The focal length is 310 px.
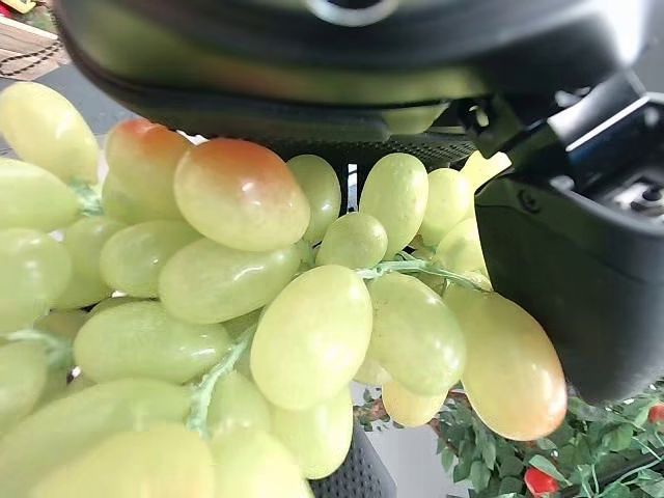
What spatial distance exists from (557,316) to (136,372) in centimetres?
9.2

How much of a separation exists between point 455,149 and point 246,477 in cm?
9.9

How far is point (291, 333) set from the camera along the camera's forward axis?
2.58 inches

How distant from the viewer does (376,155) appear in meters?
0.10

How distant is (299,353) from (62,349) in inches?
2.17

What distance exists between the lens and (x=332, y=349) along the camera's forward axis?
0.216 ft

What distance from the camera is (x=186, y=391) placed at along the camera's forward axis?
68 millimetres

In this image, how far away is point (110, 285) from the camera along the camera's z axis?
0.247 ft

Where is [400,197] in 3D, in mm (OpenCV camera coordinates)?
(16, -19, 94)

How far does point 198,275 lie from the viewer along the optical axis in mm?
69

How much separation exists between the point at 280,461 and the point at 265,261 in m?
0.04

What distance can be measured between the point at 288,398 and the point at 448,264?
64mm

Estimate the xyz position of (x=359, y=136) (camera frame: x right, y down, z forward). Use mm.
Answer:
(2, -24, 61)

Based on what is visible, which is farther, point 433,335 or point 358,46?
point 433,335

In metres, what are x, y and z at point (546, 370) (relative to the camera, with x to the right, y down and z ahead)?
(0.045, 0.025, 0.071)

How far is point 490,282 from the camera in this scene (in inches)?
3.37

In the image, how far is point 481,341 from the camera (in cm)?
7.5

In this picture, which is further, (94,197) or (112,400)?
(94,197)

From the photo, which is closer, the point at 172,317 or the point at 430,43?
the point at 430,43

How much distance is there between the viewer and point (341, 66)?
4.6 centimetres

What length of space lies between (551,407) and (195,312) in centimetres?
8.2
